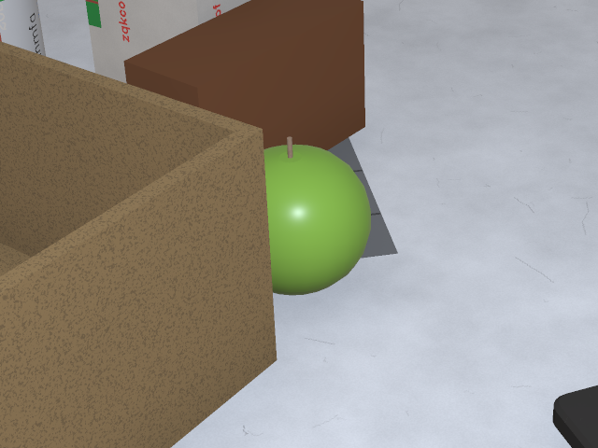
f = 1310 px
**Question:** In this picture, how far from the camera is pixel (x=275, y=118), in centimetres?
**Answer:** 71.6 cm

**Question:** distance pixel (x=145, y=162) and pixel (x=275, y=118)
Report lengths in centimetres.
**Answer:** 14.9 cm

**Question:** Where along the depth axis is pixel (x=206, y=183), counting from the camera, in centimetres?
**Answer:** 51.7 cm

**Question:** Which is farther from the spot the photo was taken from, pixel (x=246, y=172) or pixel (x=305, y=40)?
**Answer:** Pixel (x=305, y=40)

**Question:** how far is pixel (x=305, y=40) from pixel (x=595, y=109) in real life
Report lengths in centimetres.
**Answer:** 19.7 cm

**Question:** Pixel (x=571, y=20) vs pixel (x=145, y=162), which is nearer the lens?
**Answer:** Pixel (x=145, y=162)

